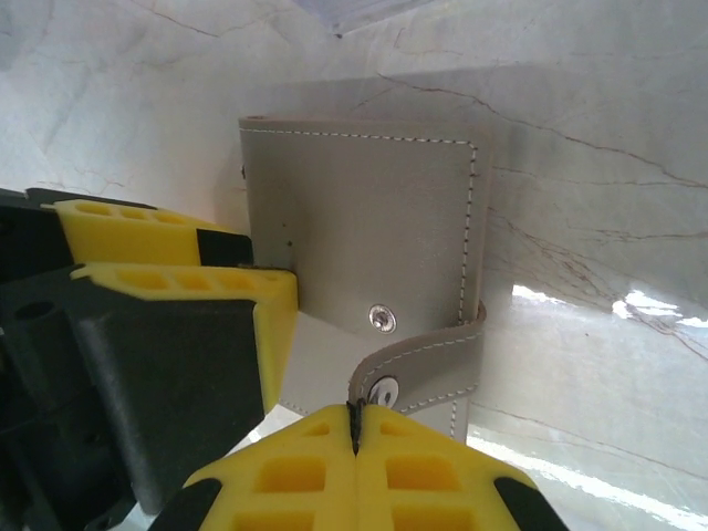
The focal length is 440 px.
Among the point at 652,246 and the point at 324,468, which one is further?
the point at 652,246

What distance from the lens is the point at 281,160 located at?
0.125 meters

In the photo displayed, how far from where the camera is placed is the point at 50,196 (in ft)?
0.435

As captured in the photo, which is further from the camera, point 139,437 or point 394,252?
point 394,252

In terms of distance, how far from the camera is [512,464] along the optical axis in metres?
0.141

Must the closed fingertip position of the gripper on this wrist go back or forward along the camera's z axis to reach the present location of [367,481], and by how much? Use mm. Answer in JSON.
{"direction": "back", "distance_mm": 31}

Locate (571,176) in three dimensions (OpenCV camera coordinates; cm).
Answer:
(5.2, -2.1, 10.1)

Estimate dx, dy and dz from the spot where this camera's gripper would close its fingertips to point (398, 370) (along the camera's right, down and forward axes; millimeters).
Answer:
(10, -12, 6)

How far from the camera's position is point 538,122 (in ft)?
0.330

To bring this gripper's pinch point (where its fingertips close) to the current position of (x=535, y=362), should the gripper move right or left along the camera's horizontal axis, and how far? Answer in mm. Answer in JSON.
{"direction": "right", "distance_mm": 52}

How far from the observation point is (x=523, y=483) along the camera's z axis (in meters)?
0.060

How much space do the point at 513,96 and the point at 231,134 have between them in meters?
0.092

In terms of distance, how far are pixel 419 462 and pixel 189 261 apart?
108 millimetres

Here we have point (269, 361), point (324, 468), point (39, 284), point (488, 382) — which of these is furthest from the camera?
point (488, 382)

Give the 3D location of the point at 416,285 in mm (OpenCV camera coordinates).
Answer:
(18, 5, 113)

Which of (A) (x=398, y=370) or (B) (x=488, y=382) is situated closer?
(A) (x=398, y=370)

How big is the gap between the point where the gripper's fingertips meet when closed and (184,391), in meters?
0.039

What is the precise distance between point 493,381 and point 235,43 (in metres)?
0.132

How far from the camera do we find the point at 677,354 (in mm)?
104

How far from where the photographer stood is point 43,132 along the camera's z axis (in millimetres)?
208

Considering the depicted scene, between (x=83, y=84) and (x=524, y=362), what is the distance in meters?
0.199

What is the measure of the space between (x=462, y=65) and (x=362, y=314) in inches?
2.78

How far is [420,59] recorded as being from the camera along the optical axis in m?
0.108

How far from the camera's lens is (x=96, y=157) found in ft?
0.636

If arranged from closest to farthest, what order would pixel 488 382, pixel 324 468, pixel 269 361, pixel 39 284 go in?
pixel 324 468
pixel 39 284
pixel 269 361
pixel 488 382

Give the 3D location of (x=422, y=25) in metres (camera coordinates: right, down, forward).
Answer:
(0.018, -0.059, 0.105)

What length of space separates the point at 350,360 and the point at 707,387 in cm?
9.2
